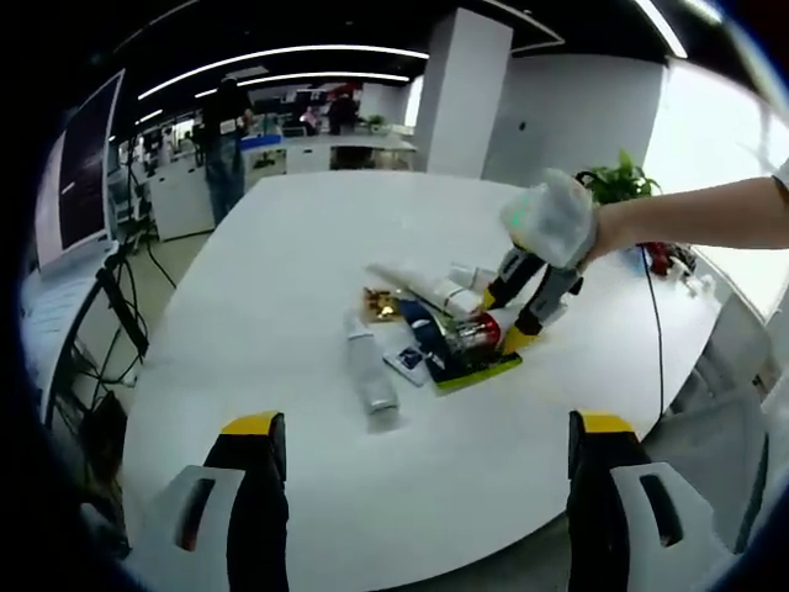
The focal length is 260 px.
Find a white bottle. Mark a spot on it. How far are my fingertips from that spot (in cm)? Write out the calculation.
Where the fingertips would meet: at (415, 405), depth ≈ 12.4 cm
White bottle: at (365, 360), depth ≈ 23.6 cm
Forward = object depth - fingertip depth = 23.6 - 12.4 = 11.2 cm
Right of the fingertips ≈ -4.8 cm
Down from the fingertips ≈ 0.2 cm
Straight-line distance = sqrt(forward^2 + right^2 + down^2) = sqrt(11.2^2 + (-4.8)^2 + 0.2^2) = 12.2 cm
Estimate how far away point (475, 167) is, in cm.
269.4
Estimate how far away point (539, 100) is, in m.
2.18
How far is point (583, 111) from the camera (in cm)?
175.3
